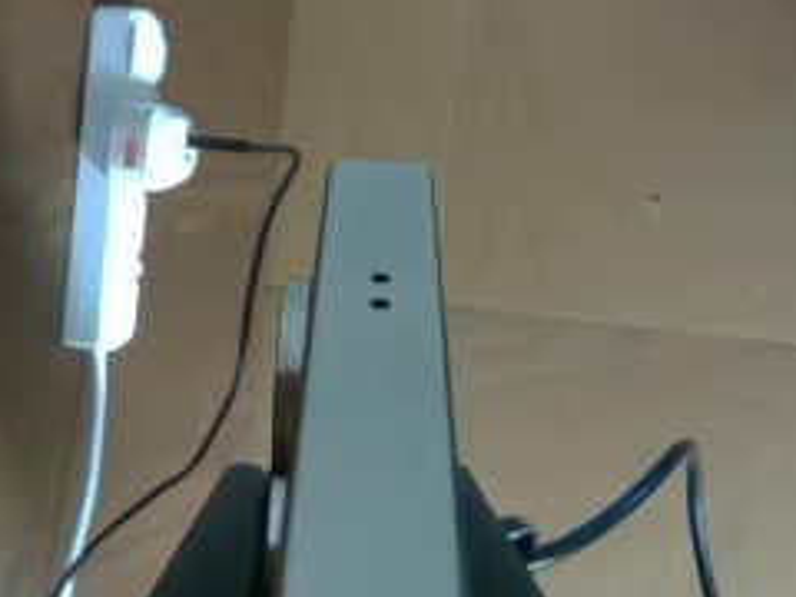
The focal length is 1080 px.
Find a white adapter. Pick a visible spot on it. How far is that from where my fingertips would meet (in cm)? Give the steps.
Where the fingertips would meet: at (338, 522), depth ≈ 9.5 cm
White adapter: at (131, 137), depth ≈ 62.0 cm
Forward = object depth - fingertip depth = 62.0 - 9.5 = 52.5 cm
Right of the fingertips ≈ -12.5 cm
Down from the fingertips ≈ -3.5 cm
Total distance = √(forward² + right² + down²) = √(52.5² + (-12.5)² + (-3.5)²) = 54.1 cm
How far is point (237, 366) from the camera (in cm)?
98.8
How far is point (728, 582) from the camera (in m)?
0.929
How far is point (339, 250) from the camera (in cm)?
11.2
